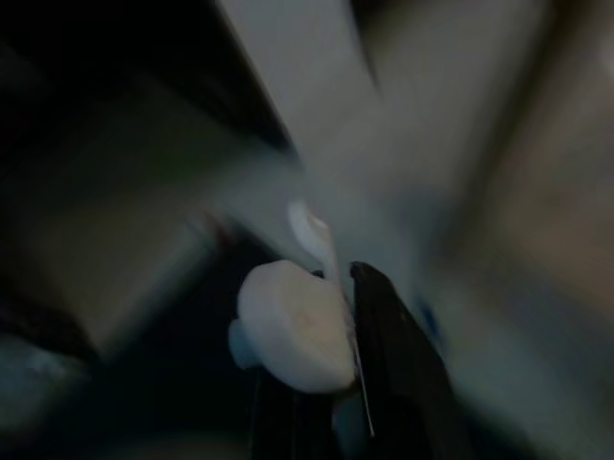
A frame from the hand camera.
what depth is point (476,257) at
(Unit: inches) Roughly is fine.
Approx. 36 inches.
What depth does the camera see point (544,224) at? (Unit: inches) Roughly is fine.
Approx. 35 inches.
How far do you reckon point (544,224) is from point (484,261)? (Unit: inches) Roughly is fine.
Approx. 6 inches.
Could you estimate how far point (274,77) is from the camera? (Unit: inches) Roughly is fine.
Approx. 41 inches.
Work out how far point (489,262) is from the camera's viewpoint. (Unit: inches) Roughly is fine.
Approx. 36 inches.
